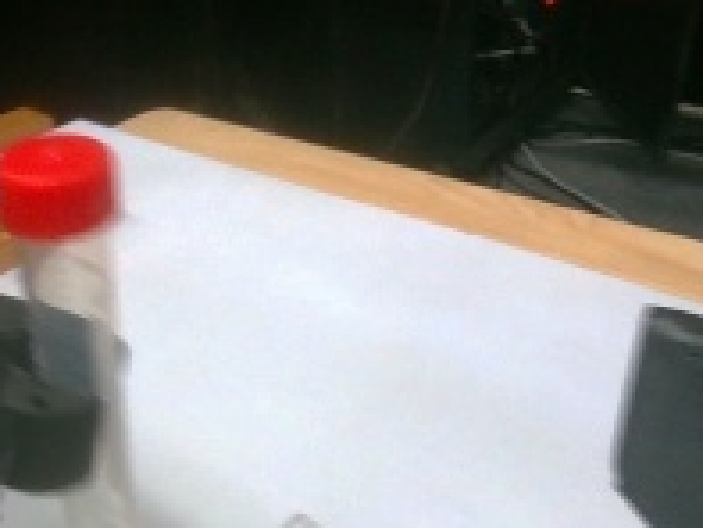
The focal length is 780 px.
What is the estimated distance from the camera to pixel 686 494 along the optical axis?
0.082 m

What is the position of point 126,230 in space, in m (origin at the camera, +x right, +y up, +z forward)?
(-0.154, 0.023, 0.518)

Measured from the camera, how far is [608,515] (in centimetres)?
31.1

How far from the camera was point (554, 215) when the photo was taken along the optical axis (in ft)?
1.810

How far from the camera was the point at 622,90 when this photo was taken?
189.7cm

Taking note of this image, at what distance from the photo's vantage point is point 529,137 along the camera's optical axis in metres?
2.122

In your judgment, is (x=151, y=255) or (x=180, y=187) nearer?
(x=151, y=255)

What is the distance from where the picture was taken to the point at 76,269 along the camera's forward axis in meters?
0.134

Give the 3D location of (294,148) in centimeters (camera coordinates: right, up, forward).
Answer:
(-5.0, 9.8, 66.6)

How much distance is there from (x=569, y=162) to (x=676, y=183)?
0.242 m

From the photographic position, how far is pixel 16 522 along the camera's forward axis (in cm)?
30.5

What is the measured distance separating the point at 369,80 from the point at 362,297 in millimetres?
1343

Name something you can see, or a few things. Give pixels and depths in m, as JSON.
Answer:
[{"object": "held tube", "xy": [69, 272], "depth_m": 0.134}]

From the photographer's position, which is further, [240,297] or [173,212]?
[173,212]

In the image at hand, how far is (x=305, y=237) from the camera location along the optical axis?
49.9 cm

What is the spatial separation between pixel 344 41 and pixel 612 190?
699mm

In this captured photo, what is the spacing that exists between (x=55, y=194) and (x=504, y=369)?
0.973ft

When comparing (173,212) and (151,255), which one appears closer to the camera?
(151,255)
